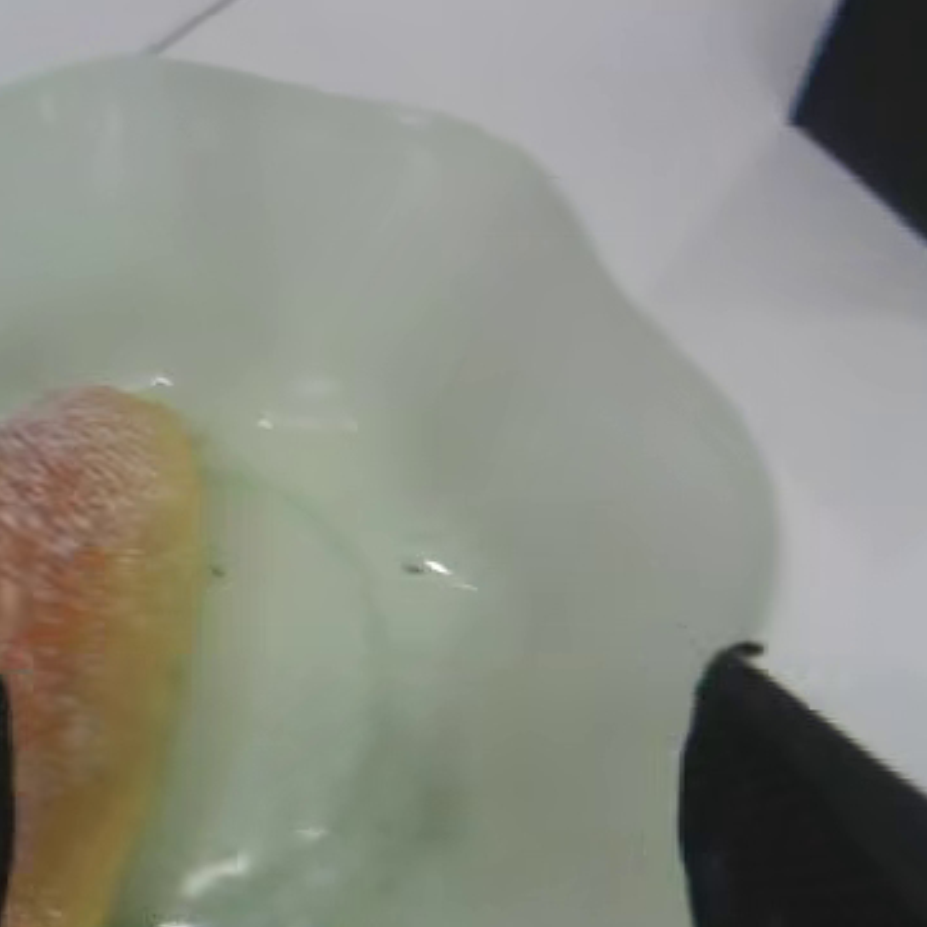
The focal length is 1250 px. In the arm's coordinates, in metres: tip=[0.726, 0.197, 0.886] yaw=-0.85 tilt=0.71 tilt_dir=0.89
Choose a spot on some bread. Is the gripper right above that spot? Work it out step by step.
Bread: at (65, 670)
Spot straight below the gripper: (421, 801)
Error right in the image ~ -0.050 m
Error up in the image ~ 0.017 m
Image right, in the arm's axes = (cos(yaw), sin(yaw)) = (cos(-0.85), sin(-0.85)) = (0.660, -0.751)
Image up, in the arm's axes = (-sin(yaw), cos(yaw)) = (0.751, 0.660)
Move = error right * image right + error up * image up = -0.050 * (0.660, -0.751) + 0.017 * (0.751, 0.660) = (-0.020, 0.049) m
New position = tip + move = (0.726, 0.197) + (-0.020, 0.049) = (0.706, 0.246) m
Length of the move = sqrt((-0.020)**2 + 0.049**2) = 0.053 m
Lined up (within 0.02 m)? 0.053 >= 0.02, so no
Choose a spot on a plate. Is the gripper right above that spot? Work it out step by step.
Plate: at (524, 494)
Spot straight below the gripper: (421, 801)
Error right in the image ~ 0.021 m
Error up in the image ~ 0.059 m
Image right, in the arm's axes = (cos(yaw), sin(yaw)) = (cos(-0.85), sin(-0.85)) = (0.660, -0.751)
Image up, in the arm's axes = (-sin(yaw), cos(yaw)) = (0.751, 0.660)
Move = error right * image right + error up * image up = 0.021 * (0.660, -0.751) + 0.059 * (0.751, 0.660) = (0.058, 0.023) m
New position = tip + move = (0.726, 0.197) + (0.058, 0.023) = (0.784, 0.220) m
Length of the move = sqrt(0.058**2 + 0.023**2) = 0.062 m
Lined up (within 0.02 m)? 0.062 >= 0.02, so no
